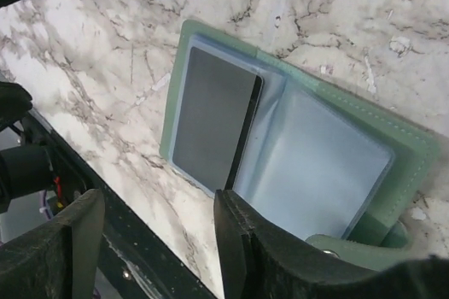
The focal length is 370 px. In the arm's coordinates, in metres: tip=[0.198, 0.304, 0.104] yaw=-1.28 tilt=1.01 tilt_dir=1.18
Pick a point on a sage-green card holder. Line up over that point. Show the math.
Sage-green card holder: at (411, 143)
Going straight down, the gripper lands at: (280, 154)
Error right in the image ≈ 0.060 m
Error up in the image ≈ 0.021 m
Image right, in the arm's axes = (cos(yaw), sin(yaw)) = (cos(-1.28), sin(-1.28)) = (0.287, -0.958)
Image up, in the arm's axes = (-sin(yaw), cos(yaw)) = (0.958, 0.287)
Move = error right × image right + error up × image up = 0.060 × (0.287, -0.958) + 0.021 × (0.958, 0.287) = (0.037, -0.051) m
New position = tip + move = (0.198, 0.304) + (0.037, -0.051) = (0.235, 0.253) m
Length of the move = √(0.037² + (-0.051)²) = 0.063 m
Lined up to begin with (within 0.02 m)? 0.063 ≥ 0.02, so no
